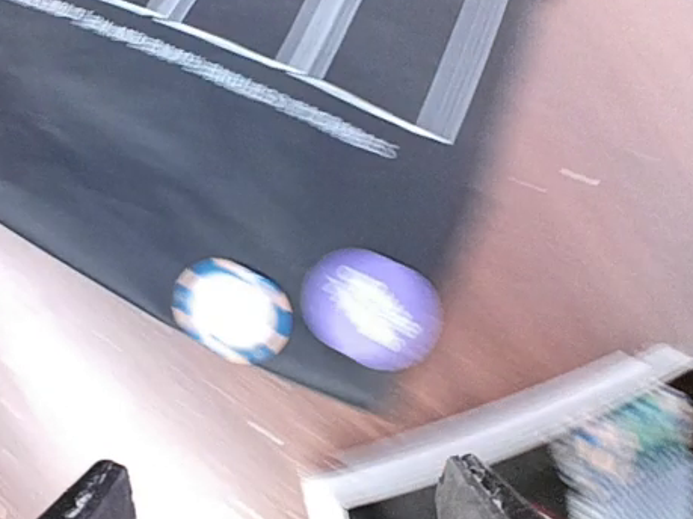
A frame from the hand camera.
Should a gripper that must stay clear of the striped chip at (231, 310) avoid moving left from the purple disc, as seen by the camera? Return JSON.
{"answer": "yes"}
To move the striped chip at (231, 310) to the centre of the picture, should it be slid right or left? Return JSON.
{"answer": "right"}
